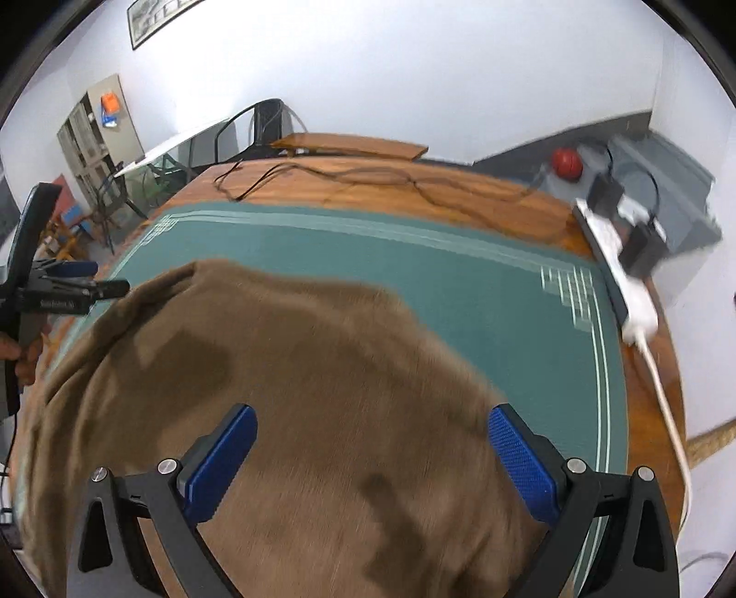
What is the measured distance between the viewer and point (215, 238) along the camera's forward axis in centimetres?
35.6

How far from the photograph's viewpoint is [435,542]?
126 mm

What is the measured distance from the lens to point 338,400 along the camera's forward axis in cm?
18.6

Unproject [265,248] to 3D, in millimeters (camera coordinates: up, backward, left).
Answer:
(95, -327, 133)

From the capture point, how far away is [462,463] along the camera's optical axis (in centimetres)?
15.4

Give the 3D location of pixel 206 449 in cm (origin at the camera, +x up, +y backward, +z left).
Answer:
(-3.8, -7.1, 5.2)

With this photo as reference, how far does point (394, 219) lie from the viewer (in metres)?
0.344

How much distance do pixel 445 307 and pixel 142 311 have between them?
1.112ft

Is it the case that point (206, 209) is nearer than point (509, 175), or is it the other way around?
point (206, 209)

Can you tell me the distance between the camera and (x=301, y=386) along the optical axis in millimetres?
193

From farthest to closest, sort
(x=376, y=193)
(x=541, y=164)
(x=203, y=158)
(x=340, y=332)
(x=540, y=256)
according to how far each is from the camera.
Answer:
1. (x=203, y=158)
2. (x=541, y=164)
3. (x=376, y=193)
4. (x=540, y=256)
5. (x=340, y=332)

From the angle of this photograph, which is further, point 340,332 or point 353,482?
point 340,332

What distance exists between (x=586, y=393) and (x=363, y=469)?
0.202 metres

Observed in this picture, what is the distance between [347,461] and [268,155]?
179.1 cm

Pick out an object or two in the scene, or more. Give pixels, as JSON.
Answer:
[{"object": "power strip", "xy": [616, 271]}]

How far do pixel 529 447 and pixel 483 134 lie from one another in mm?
1745

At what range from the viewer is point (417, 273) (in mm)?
285

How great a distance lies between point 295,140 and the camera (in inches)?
56.99
